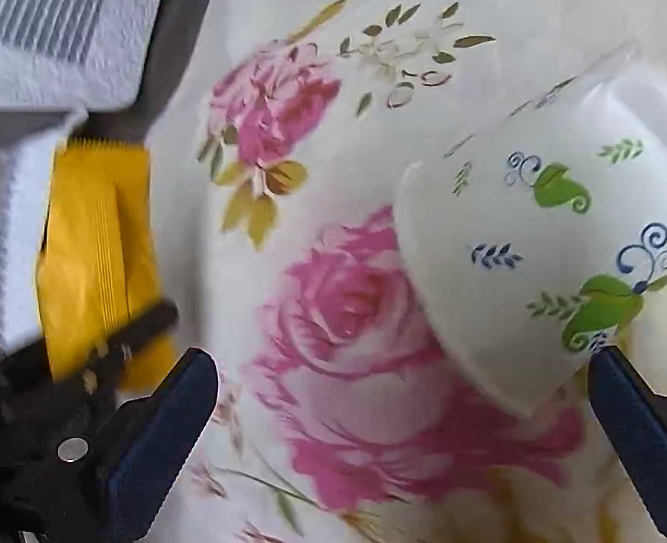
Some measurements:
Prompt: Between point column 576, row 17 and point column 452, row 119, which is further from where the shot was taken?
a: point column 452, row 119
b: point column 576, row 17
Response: a

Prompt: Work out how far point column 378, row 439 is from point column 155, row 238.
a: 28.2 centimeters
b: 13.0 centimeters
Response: a

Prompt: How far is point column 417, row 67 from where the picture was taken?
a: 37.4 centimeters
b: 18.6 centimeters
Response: b

